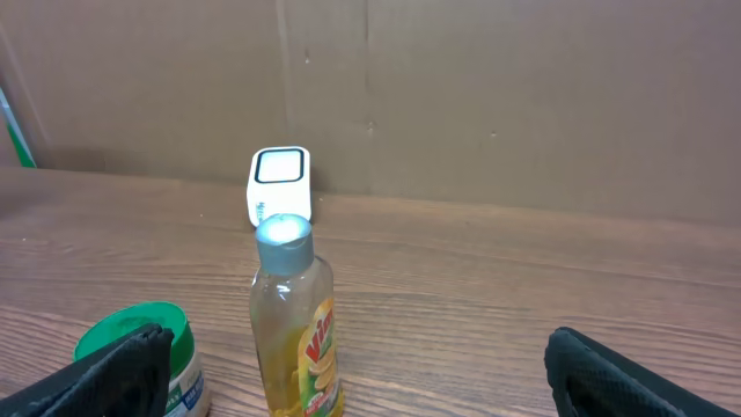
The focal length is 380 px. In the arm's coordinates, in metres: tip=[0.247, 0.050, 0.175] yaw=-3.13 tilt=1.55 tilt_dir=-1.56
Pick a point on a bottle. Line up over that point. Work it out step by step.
Bottle: pixel (292, 294)
Spot straight below the gripper: below the picture
Offset right in the picture: about -0.044 m
Offset up in the picture: about 0.099 m
Picture right, in the arm's axes = (cos(yaw), sin(yaw)) = (cos(-3.13), sin(-3.13)) = (-1.000, -0.012)
Picture up, in the arm's axes = (-sin(yaw), cos(yaw)) = (0.012, -1.000)
Move = offset right * picture right + offset up * picture up = -0.044 * (-1.000, -0.012) + 0.099 * (0.012, -1.000) = (0.045, -0.098) m
Goal = tip + move = (0.247, 0.050) + (0.045, -0.098) = (0.292, -0.048) m
Distance to move = sqrt(0.045^2 + (-0.098)^2) = 0.108 m
Lined up already (within 0.02 m)? 0.108 >= 0.02, so no
